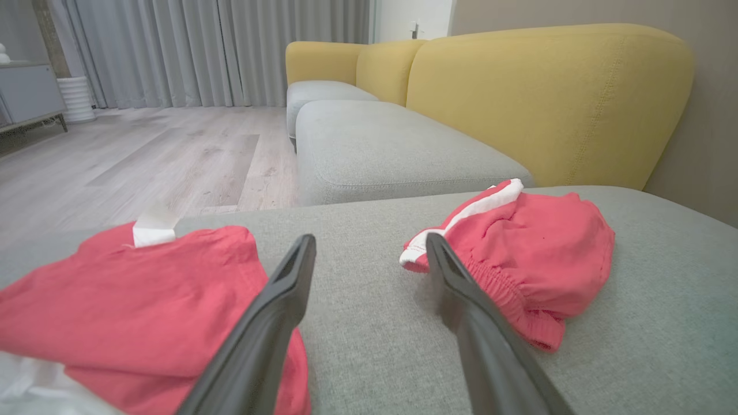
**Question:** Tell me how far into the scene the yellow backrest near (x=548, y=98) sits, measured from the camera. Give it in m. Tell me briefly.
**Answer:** Approximately 0.690 m.

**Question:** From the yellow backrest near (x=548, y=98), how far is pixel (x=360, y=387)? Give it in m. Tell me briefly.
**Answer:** I get 0.800 m.

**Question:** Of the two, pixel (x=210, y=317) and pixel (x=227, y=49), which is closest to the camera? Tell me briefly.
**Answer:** Closer: pixel (x=210, y=317)

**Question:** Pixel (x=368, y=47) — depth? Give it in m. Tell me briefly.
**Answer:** The camera is 2.270 m from pixel (x=368, y=47).

